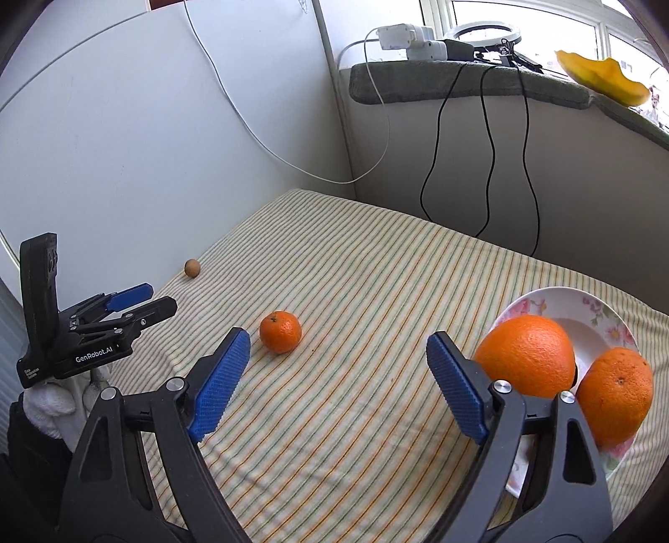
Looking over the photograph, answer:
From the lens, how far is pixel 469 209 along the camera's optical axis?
1.311ft

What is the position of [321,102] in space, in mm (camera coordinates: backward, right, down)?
(-432, -28, -316)

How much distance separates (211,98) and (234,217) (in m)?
0.198

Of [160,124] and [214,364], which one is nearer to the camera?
[214,364]

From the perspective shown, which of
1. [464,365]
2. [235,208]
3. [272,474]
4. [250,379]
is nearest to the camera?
[464,365]

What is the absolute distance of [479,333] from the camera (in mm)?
189

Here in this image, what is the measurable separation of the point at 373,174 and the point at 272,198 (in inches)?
8.52

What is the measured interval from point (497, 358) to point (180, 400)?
131mm

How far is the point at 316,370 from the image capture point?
0.202 m

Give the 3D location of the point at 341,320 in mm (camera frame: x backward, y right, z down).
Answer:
(-232, 6, 52)

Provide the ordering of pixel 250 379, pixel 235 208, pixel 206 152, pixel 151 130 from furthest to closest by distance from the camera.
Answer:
pixel 235 208, pixel 206 152, pixel 151 130, pixel 250 379

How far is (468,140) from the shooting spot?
0.325 meters

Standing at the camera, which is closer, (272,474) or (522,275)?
(272,474)

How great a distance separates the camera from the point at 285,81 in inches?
14.08

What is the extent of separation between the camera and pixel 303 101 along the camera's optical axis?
1.321 feet

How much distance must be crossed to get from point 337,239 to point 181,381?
0.263m

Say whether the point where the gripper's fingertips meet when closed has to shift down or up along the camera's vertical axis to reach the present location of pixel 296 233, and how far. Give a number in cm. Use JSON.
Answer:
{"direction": "up", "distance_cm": 7.7}

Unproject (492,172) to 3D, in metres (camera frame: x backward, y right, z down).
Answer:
(-0.329, 0.246, -0.143)

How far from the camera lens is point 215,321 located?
0.257 meters

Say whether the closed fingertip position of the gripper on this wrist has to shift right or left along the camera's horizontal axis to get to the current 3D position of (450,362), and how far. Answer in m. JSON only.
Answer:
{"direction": "right", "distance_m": 0.042}

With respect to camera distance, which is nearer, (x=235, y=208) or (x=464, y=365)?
(x=464, y=365)

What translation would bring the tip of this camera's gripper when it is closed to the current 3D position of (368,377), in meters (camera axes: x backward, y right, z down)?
(-0.058, 0.025, 0.053)

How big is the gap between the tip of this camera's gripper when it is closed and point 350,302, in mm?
116

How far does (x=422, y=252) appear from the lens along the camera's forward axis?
0.876 feet

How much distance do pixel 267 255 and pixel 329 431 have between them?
22.7 cm

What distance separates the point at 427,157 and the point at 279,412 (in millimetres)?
423

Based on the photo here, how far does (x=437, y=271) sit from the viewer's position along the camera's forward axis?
0.247 meters
